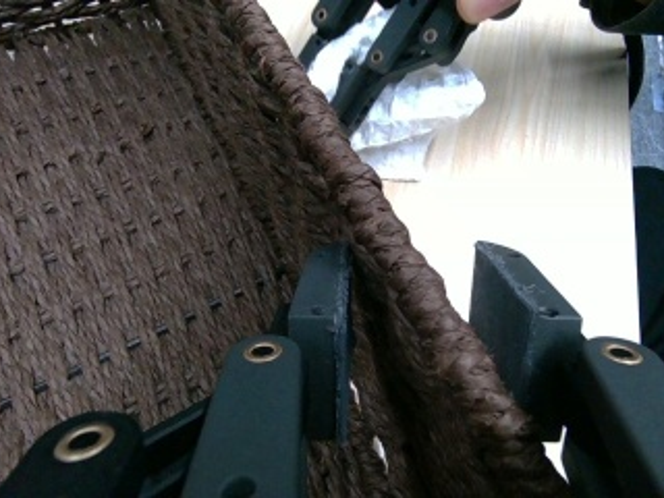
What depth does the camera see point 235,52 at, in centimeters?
16.7
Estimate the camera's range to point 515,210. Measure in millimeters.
238
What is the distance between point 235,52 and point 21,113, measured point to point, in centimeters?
13.9
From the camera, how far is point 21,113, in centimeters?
23.9
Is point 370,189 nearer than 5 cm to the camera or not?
No
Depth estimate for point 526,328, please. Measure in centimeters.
7.3
